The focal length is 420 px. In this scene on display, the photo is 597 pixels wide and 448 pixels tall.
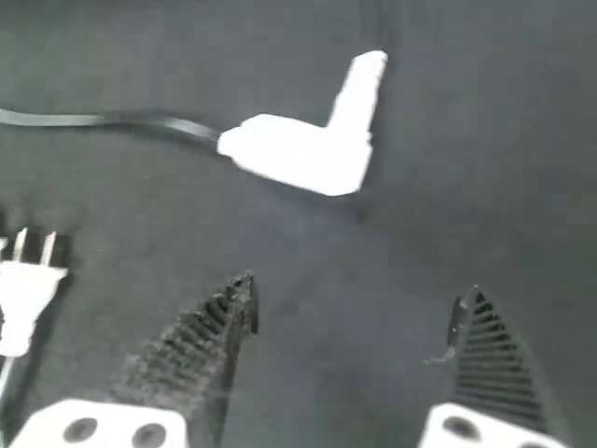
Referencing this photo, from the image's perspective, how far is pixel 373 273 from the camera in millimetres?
202

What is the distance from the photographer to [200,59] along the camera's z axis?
0.639 feet

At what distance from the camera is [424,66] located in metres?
0.198

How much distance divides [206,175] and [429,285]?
0.118 meters

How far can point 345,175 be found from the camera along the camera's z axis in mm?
195

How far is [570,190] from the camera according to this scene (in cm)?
20.2

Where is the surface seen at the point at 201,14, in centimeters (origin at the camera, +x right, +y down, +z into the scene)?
(-4.1, -9.2, 19.4)

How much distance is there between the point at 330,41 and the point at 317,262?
0.103 meters

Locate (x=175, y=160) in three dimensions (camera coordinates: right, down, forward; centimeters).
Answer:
(-5.4, -2.7, 19.7)

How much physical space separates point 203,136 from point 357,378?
0.136m

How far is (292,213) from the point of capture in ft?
0.655

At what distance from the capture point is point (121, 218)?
19.8cm

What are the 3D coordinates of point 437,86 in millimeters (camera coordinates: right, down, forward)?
(67, -61, 198)

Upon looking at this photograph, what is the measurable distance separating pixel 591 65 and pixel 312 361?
19.3 cm

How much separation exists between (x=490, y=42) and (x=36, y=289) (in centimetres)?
23.6

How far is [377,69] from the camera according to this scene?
197 millimetres

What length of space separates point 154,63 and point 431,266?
0.524 feet

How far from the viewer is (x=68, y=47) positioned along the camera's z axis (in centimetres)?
19.3
